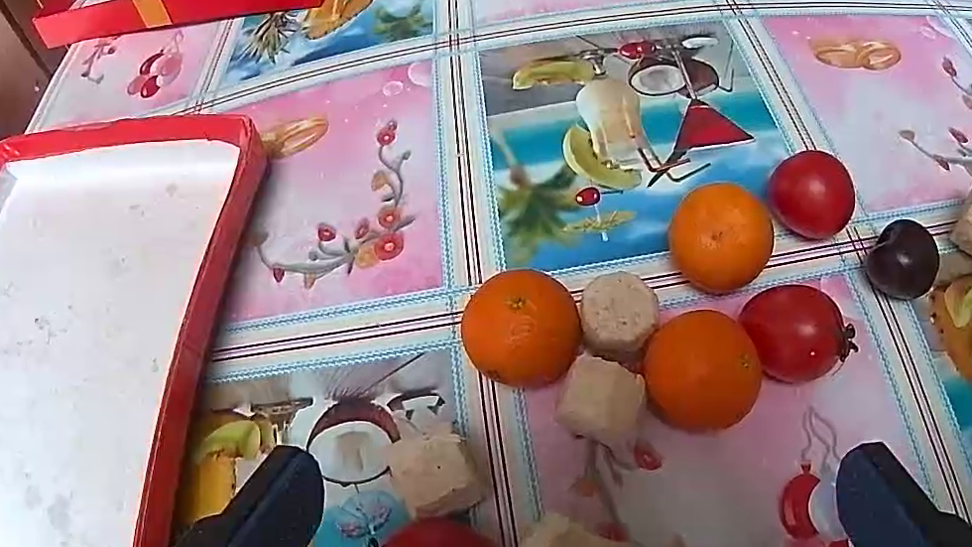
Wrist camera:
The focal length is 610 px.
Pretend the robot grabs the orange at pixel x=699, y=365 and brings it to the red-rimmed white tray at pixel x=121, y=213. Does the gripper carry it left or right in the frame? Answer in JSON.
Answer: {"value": "left"}
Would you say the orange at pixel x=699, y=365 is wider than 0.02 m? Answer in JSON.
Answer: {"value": true}
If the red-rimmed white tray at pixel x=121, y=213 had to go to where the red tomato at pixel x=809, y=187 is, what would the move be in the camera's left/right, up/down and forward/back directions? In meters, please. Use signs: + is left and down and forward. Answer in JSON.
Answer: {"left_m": -0.299, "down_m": -0.002, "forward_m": -0.027}
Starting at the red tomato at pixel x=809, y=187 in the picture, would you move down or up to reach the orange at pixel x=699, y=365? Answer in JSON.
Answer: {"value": "down"}
